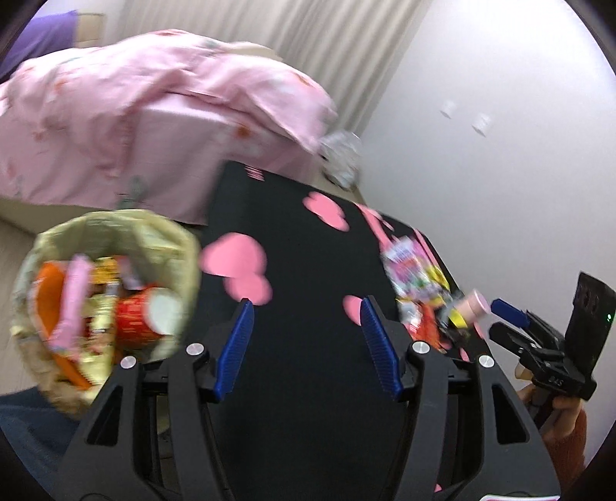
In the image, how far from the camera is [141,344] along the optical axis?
182 millimetres

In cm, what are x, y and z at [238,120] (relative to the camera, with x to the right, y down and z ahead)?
(-12.4, -23.2, 38.2)

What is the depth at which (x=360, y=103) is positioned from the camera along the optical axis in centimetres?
189.3

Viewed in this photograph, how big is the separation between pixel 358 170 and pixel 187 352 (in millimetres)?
2029

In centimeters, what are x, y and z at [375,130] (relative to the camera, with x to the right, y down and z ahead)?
(59.7, -98.8, 178.5)

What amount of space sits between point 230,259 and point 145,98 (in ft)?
1.27

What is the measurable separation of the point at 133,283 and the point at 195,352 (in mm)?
202

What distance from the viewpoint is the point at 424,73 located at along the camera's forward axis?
1.18 metres

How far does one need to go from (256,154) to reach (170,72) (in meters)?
0.27

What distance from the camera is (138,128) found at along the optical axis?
0.34m

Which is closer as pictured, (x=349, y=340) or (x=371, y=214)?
(x=349, y=340)

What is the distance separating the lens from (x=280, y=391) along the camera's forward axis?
15.9 cm

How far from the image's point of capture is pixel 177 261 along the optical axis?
218 mm

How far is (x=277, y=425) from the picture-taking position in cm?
13.7

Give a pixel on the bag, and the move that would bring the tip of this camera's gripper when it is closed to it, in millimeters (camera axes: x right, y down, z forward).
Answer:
(162, 235), offset (-159, -47, 99)

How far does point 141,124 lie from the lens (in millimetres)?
336

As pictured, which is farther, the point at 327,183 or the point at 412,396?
the point at 327,183

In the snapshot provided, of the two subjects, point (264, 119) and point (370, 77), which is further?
point (370, 77)
